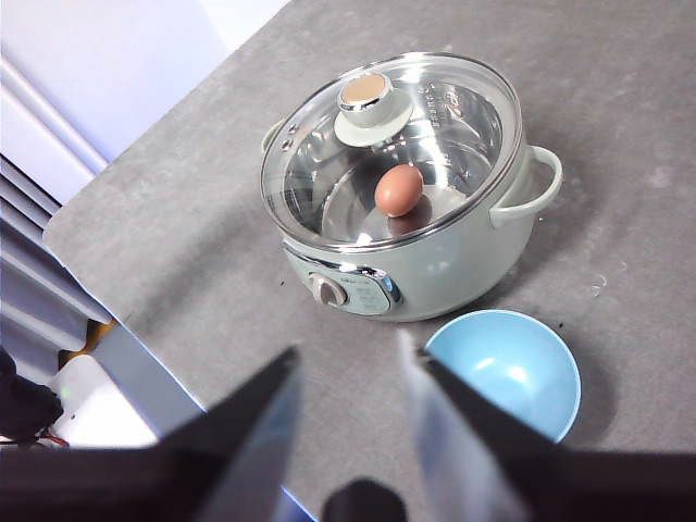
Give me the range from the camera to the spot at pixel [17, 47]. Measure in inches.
Estimated at 48.7 inches.
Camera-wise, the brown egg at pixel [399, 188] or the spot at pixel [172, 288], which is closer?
That's the brown egg at pixel [399, 188].
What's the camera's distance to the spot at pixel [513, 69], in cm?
Maybe 65.1 centimetres.
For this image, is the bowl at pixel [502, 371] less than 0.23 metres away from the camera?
Nope
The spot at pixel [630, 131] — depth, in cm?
52.9 centimetres, roughly.
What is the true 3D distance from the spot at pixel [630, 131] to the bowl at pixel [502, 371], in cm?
Somewhere around 31.0 centimetres.
